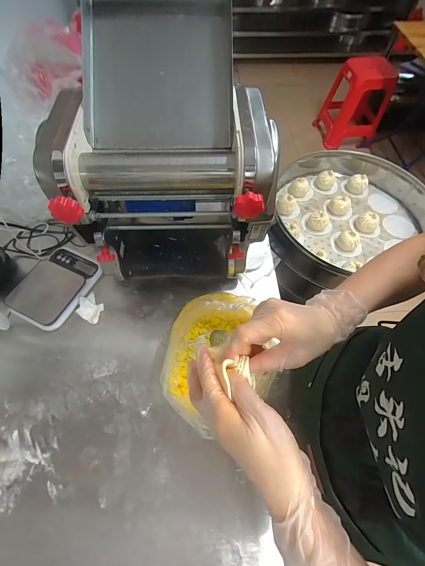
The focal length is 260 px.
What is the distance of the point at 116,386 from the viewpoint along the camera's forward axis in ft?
1.828

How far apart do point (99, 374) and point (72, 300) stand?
18.4 cm

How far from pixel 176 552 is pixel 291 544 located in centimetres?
37.4

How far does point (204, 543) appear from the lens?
0.449 meters

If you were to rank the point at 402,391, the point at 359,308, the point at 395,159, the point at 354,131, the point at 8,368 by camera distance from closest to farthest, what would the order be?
the point at 402,391 → the point at 359,308 → the point at 8,368 → the point at 354,131 → the point at 395,159

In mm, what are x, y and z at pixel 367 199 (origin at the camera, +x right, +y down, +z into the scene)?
(546, -297, 935)

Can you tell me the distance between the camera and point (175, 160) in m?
0.409

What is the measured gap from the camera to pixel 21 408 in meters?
0.529

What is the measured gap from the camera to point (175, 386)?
1.745 feet

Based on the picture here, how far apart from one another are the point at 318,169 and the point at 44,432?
113.8cm

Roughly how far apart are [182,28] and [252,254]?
1.621ft

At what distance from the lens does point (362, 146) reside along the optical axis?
2.065 m

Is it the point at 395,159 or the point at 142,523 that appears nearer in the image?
the point at 142,523

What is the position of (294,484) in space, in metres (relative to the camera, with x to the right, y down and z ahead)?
(0.062, 0.152, 0.203)

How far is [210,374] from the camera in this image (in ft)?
0.882

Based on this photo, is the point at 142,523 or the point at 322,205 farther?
the point at 322,205

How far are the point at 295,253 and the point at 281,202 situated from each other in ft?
0.655

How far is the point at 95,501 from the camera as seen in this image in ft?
1.529

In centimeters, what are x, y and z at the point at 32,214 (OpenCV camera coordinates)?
(-48.9, -18.6, 70.2)

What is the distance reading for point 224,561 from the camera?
0.439 m

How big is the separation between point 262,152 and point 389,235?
70.1cm

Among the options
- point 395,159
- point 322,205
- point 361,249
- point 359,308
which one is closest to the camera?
point 359,308

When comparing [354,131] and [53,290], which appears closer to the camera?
[53,290]
